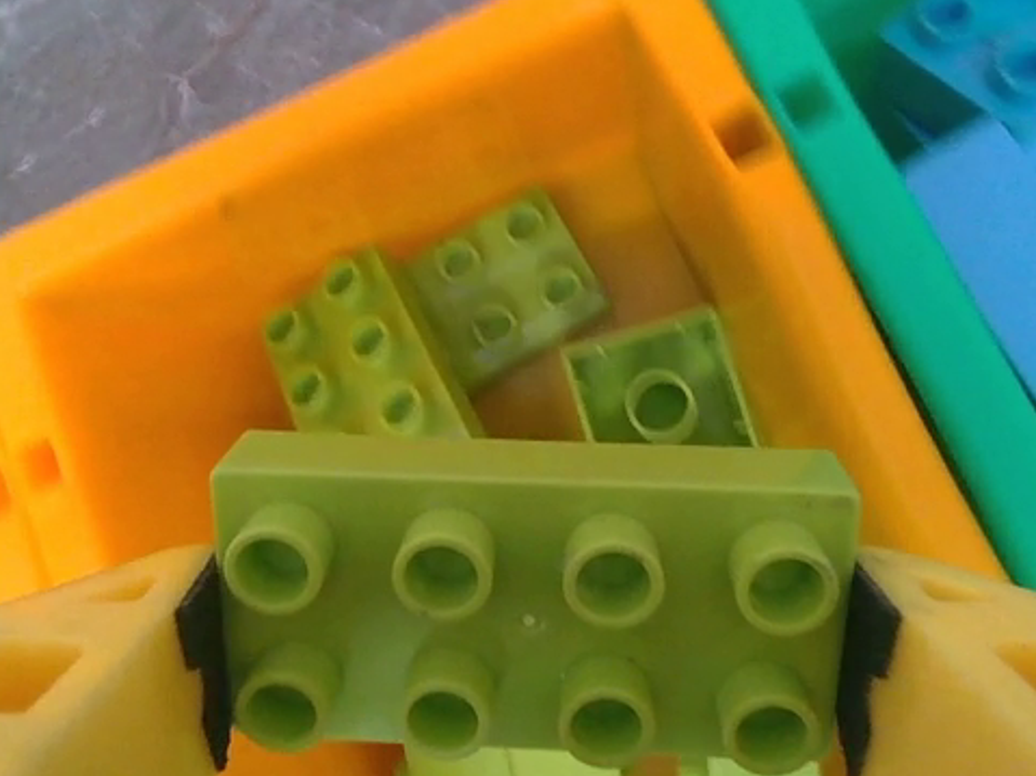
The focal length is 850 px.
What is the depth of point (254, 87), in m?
0.21
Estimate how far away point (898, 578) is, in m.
0.08
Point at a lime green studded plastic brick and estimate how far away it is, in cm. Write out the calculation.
Position in the image: (450, 599)
Edges: (526, 747), (537, 442)
Size in pixels = sqrt((537 - 526)**2 + (747 - 442)**2) = 305 px
Real size ~ 3.1 cm
Distance from the camera = focal length * real size / size in pixels = 850 * 3.1 / 305 = 8.6 cm
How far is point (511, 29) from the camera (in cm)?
12.3
